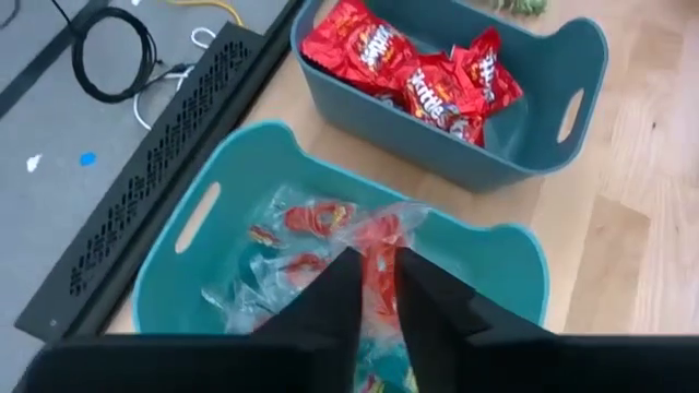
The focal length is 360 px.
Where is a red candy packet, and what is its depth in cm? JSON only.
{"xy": [478, 70], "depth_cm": 28.3}
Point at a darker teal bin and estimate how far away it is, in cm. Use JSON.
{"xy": [557, 63], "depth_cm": 27.7}
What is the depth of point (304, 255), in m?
0.250
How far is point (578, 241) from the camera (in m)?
0.285
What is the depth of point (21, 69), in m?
1.252
